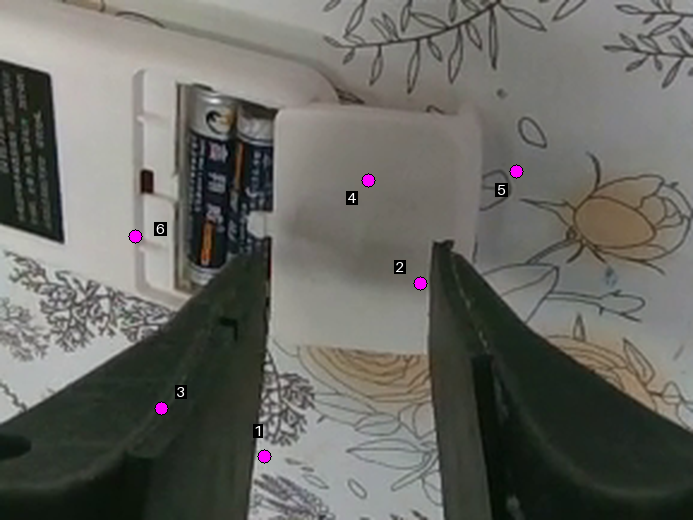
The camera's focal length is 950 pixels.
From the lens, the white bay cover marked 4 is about 6.1 in away.
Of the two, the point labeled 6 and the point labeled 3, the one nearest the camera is the point labeled 3.
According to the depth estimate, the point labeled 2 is 6.5 in from the camera.
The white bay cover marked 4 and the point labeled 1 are 3.6 in apart.
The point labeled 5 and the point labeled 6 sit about 2.8 in from each other.
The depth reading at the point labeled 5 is 6.3 in.
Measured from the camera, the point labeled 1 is 8.8 in away.
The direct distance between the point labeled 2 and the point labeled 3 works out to 3.2 in.
